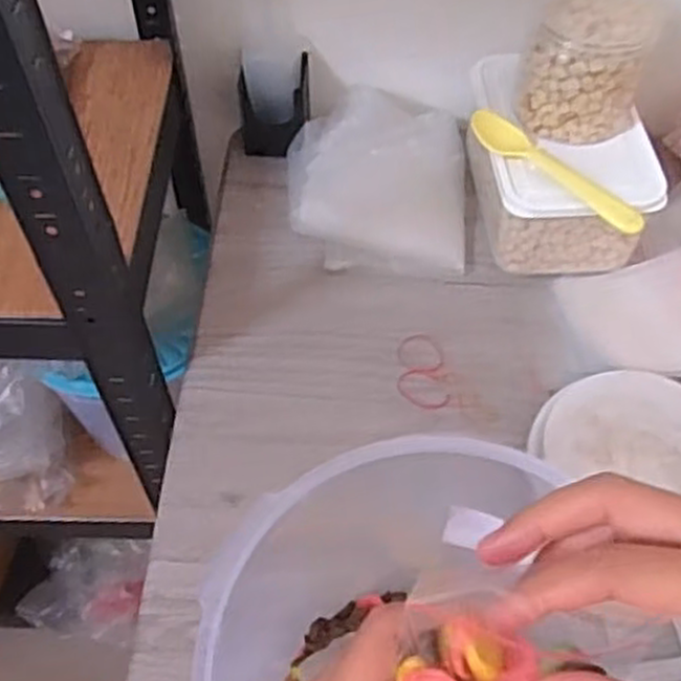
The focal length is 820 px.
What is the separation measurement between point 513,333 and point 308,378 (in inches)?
6.70

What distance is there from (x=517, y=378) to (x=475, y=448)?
0.251 metres

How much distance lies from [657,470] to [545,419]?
82 mm

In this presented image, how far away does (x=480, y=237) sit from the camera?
0.730 metres

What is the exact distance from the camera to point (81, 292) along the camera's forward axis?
1.742ft

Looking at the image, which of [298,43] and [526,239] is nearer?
[526,239]

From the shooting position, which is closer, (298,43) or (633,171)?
(633,171)

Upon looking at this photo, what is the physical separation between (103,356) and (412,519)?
0.249 metres

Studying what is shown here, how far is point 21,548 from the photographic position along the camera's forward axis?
3.905ft

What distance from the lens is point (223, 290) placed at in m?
0.686

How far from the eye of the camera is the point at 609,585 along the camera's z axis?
22.3 cm

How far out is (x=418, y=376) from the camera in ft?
2.096

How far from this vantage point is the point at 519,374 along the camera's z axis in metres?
0.638

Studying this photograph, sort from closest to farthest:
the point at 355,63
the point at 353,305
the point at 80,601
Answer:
1. the point at 353,305
2. the point at 355,63
3. the point at 80,601

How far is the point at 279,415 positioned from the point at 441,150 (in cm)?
31.4

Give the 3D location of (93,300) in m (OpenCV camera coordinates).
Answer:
(-0.163, -0.027, 0.540)

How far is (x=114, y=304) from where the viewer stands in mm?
558

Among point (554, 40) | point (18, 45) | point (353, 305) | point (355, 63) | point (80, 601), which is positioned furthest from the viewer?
point (80, 601)

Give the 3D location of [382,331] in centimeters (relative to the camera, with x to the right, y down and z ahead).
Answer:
(3.4, -0.7, 66.2)

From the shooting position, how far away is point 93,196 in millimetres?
492

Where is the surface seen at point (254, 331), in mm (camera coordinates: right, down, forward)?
(-70, -7, 664)

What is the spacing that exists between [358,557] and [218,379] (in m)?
0.180

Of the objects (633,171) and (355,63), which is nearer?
(633,171)
